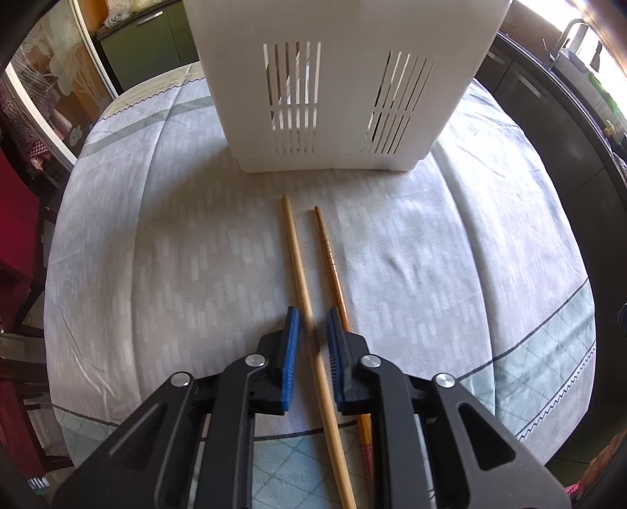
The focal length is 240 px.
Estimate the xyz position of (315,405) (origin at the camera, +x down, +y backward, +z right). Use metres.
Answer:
(0.082, -0.114, 0.002)

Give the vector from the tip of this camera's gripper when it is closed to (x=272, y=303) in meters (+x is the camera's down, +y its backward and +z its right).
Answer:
(-0.008, -0.001, -0.021)

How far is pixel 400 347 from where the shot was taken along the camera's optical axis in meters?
0.126

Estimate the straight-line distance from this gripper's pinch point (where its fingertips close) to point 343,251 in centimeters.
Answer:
4.4

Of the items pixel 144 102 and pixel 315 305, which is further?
pixel 144 102

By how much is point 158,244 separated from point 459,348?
0.210 m

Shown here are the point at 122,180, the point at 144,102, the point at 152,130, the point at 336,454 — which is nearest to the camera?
the point at 336,454

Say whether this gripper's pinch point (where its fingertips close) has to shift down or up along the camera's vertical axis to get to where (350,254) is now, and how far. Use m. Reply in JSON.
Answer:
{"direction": "up", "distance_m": 0.036}

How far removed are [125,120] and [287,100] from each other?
0.806 feet

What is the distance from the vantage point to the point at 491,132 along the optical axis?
0.651 feet

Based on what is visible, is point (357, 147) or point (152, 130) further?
point (152, 130)

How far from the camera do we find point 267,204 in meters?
0.152

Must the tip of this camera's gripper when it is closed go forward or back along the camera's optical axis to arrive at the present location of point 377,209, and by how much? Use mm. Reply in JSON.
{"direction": "forward", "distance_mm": 23}

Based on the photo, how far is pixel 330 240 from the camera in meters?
0.145

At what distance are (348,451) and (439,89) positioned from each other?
20.4 cm

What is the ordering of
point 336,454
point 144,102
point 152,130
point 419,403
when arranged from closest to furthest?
1. point 419,403
2. point 336,454
3. point 152,130
4. point 144,102

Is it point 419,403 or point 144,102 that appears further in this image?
point 144,102

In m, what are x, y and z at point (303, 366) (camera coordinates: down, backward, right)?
(0.060, -0.121, -0.004)

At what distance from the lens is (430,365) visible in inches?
4.79

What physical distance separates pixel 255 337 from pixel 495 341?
16.2cm

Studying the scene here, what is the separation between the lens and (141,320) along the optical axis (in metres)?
0.124

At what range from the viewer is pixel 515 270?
0.143 meters

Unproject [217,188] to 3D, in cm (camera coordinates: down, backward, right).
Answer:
(-4.8, -15.6, -6.6)

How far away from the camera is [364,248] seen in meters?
0.144

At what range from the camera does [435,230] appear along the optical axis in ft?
0.494

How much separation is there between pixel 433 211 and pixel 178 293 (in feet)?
0.588

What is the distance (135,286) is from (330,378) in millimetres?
137
